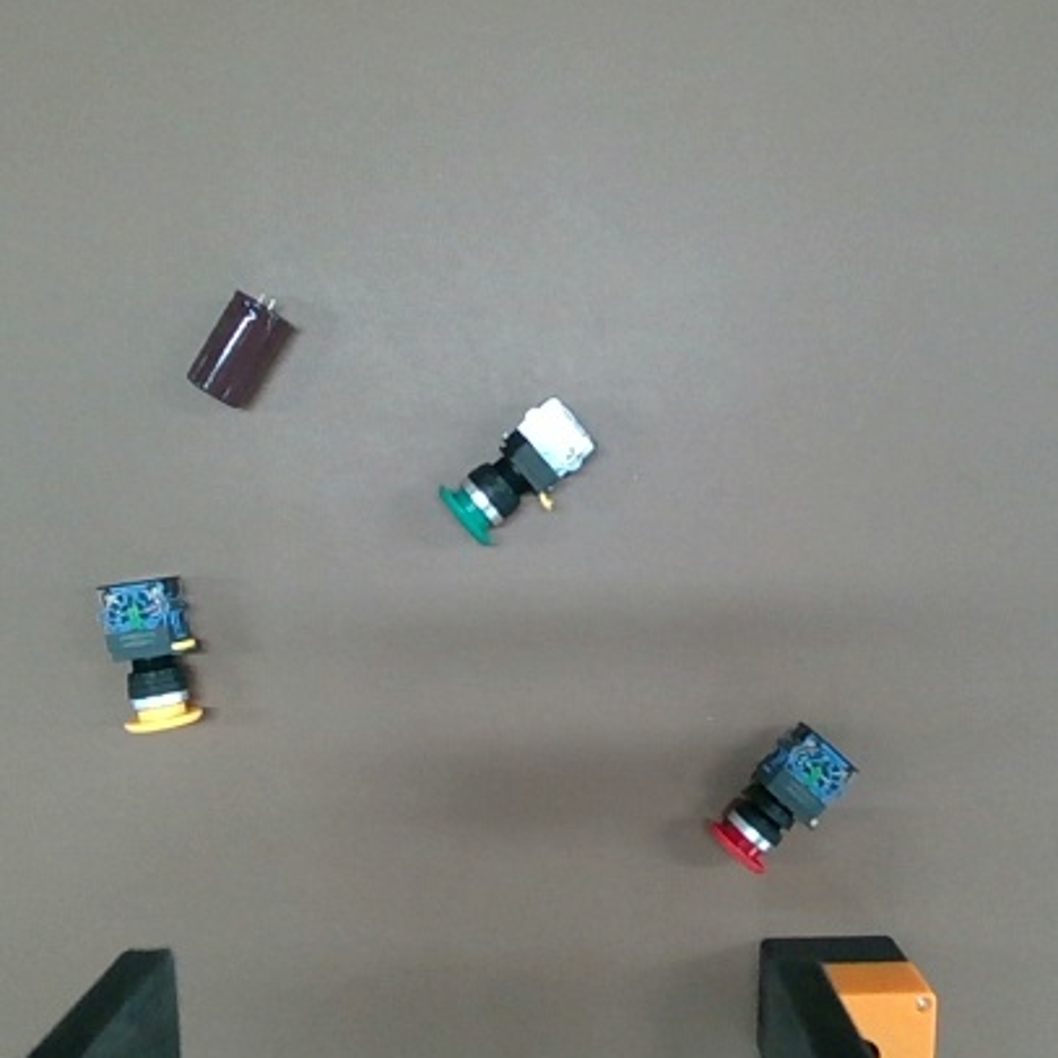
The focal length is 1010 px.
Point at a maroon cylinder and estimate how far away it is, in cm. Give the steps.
Location: (248, 336)
Edges: (213, 397), (269, 303)
Size in the image = √((269 − 213)² + (397 − 303)²) = 109 px
True size ≈ 5.4 cm
Depth = focal length × true size ÷ size in the image = 1010 × 5.4 ÷ 109 = 50.0 cm
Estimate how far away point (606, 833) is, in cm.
55.7
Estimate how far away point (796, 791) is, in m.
0.52
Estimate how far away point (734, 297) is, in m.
0.51
